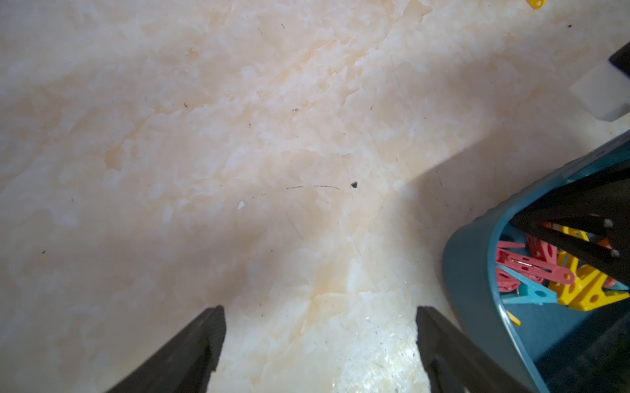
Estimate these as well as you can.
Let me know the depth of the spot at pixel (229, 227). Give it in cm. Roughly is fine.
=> About 18 centimetres
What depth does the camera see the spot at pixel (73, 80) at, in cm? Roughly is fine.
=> About 19 centimetres
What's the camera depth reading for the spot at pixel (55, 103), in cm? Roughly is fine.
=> About 18 centimetres
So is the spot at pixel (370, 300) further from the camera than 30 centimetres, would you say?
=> No
